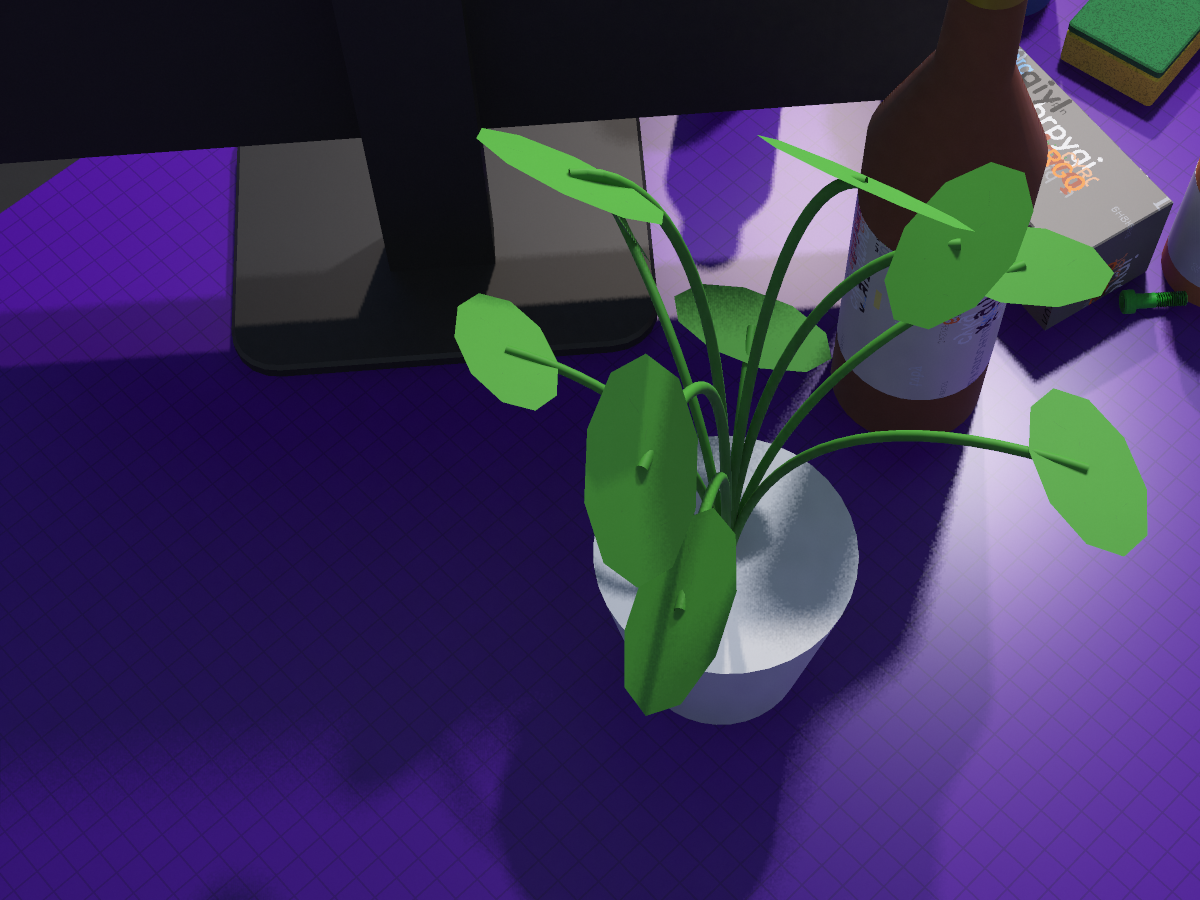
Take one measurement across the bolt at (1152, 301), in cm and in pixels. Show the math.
Real span ≈ 3.5 cm
Edges: (1119, 301), (1186, 301)
Apparent span = 1186 - 1119 = 67 px
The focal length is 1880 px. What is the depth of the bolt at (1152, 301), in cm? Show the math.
Distance from the camera = focal length × real span / apparent span = 1880 × 3.5 / 67 = 98.2 cm
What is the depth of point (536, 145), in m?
0.575
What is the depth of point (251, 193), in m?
1.009
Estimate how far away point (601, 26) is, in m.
0.869
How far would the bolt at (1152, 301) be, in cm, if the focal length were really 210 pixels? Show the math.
Distance from the camera = focal length × real span / apparent span = 210 × 3.5 / 67 = 11.0 cm
